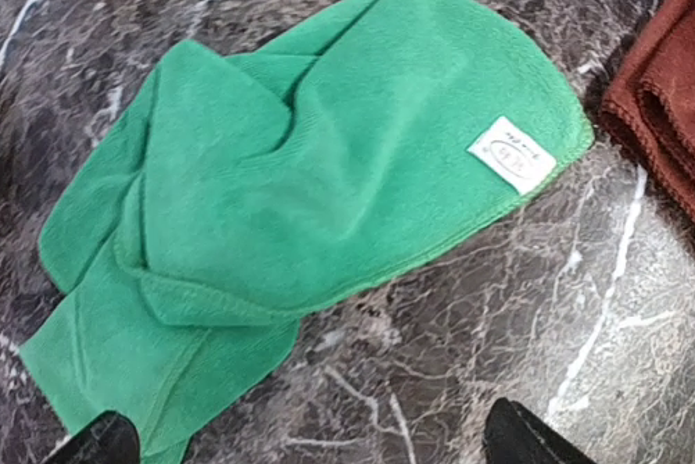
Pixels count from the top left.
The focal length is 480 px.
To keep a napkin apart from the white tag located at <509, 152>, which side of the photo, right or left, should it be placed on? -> left
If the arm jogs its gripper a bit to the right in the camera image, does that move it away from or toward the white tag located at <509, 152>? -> toward
